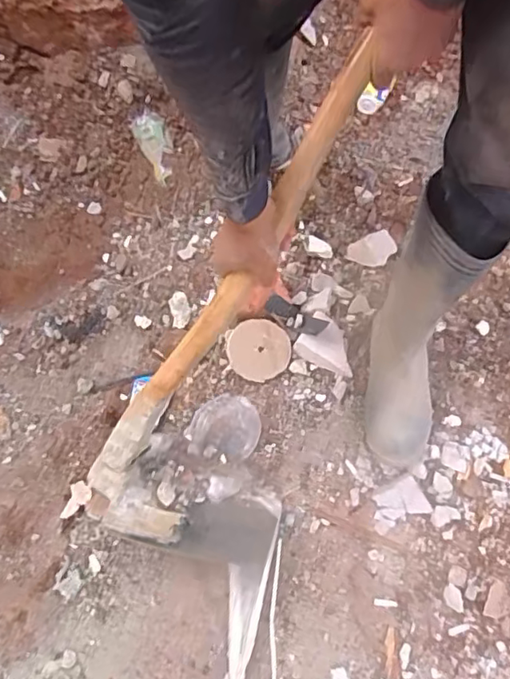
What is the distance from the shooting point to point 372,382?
2.897 feet

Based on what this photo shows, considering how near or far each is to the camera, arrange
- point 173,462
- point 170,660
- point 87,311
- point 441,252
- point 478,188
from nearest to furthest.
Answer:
1. point 478,188
2. point 441,252
3. point 170,660
4. point 173,462
5. point 87,311

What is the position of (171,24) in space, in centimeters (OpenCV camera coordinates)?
(-5.5, -20.7, 38.3)

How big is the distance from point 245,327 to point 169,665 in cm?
51.0

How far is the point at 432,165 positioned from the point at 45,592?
3.409 ft

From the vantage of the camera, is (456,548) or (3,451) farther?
(3,451)

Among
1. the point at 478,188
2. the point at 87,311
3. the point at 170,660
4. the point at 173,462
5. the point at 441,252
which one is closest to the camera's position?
the point at 478,188

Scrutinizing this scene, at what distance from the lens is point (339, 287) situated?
103.3 centimetres

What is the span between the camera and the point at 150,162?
1139mm

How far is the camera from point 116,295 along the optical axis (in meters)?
1.05

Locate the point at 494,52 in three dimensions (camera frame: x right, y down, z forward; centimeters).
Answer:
(20.8, -25.0, 50.7)

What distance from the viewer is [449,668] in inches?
29.58

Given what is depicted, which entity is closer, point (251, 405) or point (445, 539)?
point (445, 539)

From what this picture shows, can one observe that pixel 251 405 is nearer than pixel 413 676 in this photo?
No

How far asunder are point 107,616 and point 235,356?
433 millimetres

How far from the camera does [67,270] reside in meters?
1.12

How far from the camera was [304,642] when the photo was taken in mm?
771

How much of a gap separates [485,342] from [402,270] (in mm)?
252

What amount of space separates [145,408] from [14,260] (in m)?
0.56

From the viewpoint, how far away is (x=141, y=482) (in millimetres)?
842

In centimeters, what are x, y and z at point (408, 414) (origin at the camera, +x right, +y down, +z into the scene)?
(23.1, 11.3, 86.8)

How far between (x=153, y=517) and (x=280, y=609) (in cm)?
21.8

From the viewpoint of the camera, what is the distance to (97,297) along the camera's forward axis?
3.449 ft
